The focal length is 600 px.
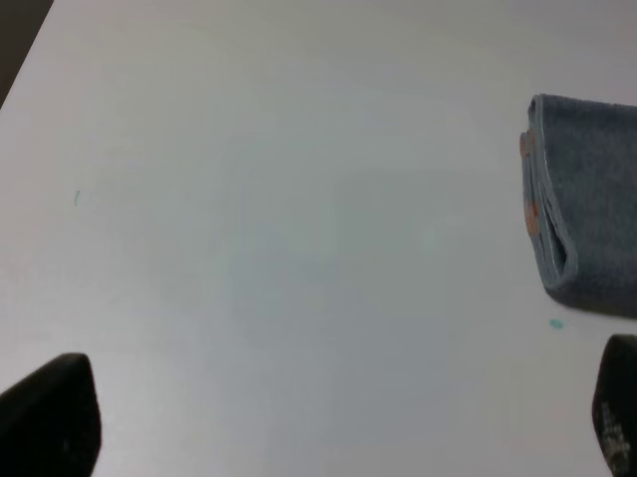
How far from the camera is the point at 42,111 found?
17.62 inches

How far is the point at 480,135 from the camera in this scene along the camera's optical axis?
1.552 ft

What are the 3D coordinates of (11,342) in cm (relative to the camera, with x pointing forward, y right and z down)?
(34.2, -17.5, 5.6)

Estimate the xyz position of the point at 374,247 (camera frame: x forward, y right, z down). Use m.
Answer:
(0.406, 0.034, 0.004)

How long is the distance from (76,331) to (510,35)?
437mm

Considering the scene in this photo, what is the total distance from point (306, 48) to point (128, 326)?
286 millimetres

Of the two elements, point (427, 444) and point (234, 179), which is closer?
point (427, 444)

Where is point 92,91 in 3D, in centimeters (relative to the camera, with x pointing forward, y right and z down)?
(46.4, -17.7, -11.5)

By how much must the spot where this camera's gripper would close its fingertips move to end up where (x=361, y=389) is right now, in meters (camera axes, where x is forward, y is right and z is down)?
(0.225, 0.018, 0.055)

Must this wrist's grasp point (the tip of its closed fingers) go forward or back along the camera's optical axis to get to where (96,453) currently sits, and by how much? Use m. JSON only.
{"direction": "back", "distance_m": 0.032}

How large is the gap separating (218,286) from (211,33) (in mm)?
249

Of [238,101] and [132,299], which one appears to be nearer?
[132,299]

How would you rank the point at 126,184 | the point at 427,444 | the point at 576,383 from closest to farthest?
the point at 576,383
the point at 427,444
the point at 126,184

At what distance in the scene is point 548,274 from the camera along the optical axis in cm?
39.2

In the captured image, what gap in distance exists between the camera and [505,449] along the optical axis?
13.24 inches

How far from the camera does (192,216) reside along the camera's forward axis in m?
0.407

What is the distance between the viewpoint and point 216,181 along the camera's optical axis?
1.401ft

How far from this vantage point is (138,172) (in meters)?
0.424

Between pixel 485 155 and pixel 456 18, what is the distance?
168 millimetres

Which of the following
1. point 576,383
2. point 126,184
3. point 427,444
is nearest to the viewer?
point 576,383

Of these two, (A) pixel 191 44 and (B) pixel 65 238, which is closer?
(B) pixel 65 238

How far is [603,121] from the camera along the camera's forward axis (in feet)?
1.471

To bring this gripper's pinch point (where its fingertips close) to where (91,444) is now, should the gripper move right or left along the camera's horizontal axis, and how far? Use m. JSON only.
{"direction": "left", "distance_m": 0.038}

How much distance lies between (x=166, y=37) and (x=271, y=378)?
0.313 meters

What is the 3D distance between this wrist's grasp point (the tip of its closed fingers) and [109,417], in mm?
46

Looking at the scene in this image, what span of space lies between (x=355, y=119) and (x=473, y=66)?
0.409 ft

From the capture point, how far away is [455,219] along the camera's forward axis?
0.426 meters
